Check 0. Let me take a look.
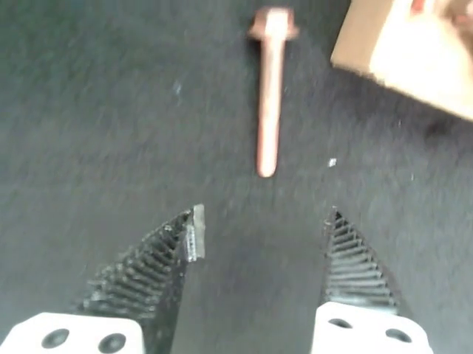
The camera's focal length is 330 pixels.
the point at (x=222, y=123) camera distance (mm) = 156
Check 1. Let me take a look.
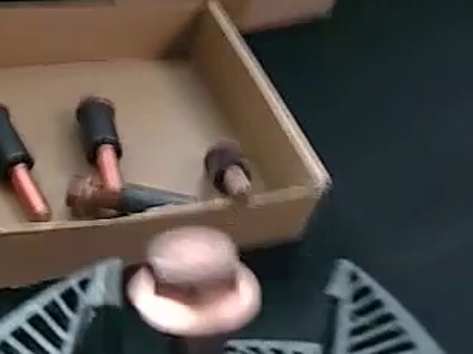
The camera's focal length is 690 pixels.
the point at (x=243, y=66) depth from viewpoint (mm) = 380
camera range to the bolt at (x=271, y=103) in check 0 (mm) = 145
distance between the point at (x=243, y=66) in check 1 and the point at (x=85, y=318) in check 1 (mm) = 277
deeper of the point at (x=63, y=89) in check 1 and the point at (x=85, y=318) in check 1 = point at (x=63, y=89) in check 1
